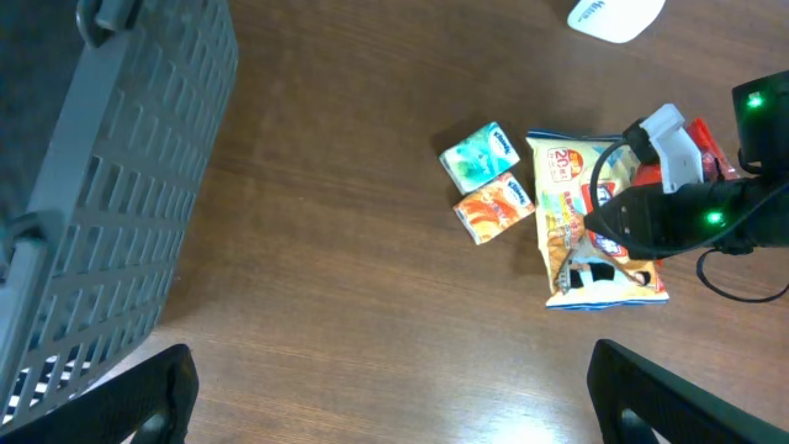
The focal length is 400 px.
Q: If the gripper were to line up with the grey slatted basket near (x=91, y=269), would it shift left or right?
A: Left
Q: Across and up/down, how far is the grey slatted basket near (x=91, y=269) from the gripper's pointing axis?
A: Left 6.8 inches, then down 2.0 inches
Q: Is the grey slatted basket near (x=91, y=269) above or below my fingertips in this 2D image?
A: Above
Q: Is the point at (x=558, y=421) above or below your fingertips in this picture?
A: Below
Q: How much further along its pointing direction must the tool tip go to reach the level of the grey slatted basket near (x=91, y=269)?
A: Around 4.7 inches
